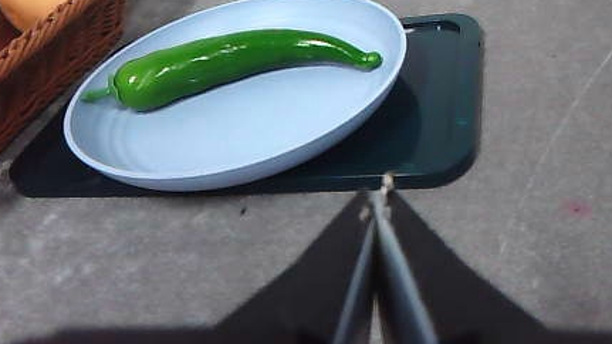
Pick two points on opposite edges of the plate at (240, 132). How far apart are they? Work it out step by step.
Actual size ≈ 19.0 cm
Edges: (68, 143), (405, 42)
Apparent size = √((405 − 68)² + (143 − 42)²) = 352 px
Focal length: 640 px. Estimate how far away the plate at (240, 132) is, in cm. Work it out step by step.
Depth = focal length × actual size / apparent size = 640 × 19.0 / 352 = 34.5 cm
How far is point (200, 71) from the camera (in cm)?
39.3
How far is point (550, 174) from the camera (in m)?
0.303
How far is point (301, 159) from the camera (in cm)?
31.6
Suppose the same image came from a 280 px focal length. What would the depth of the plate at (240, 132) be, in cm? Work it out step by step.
Depth = focal length × actual size / apparent size = 280 × 19.0 / 352 = 15.1 cm
